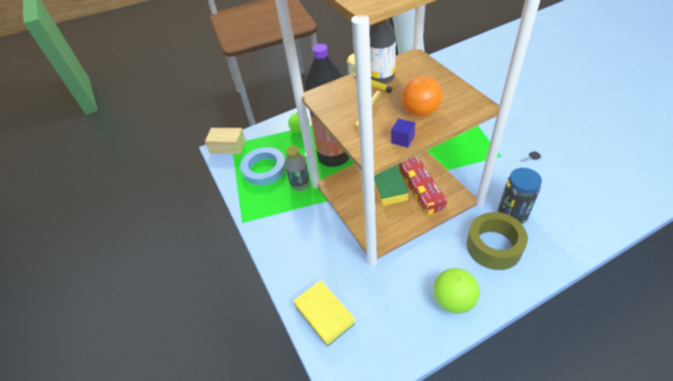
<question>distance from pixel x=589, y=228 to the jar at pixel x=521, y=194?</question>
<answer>Approximately 19.2 cm.</answer>
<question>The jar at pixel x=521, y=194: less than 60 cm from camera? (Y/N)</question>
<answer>N</answer>
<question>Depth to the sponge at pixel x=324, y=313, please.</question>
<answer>79.7 cm or so.</answer>
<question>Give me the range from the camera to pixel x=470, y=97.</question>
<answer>The camera is 78.8 cm from pixel x=470, y=97.</answer>
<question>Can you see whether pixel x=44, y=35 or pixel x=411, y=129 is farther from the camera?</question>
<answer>It's pixel x=44, y=35.</answer>
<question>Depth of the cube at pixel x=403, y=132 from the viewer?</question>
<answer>Maybe 69.4 cm.</answer>
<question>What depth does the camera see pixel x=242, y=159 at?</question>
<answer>Depth: 109.5 cm.</answer>
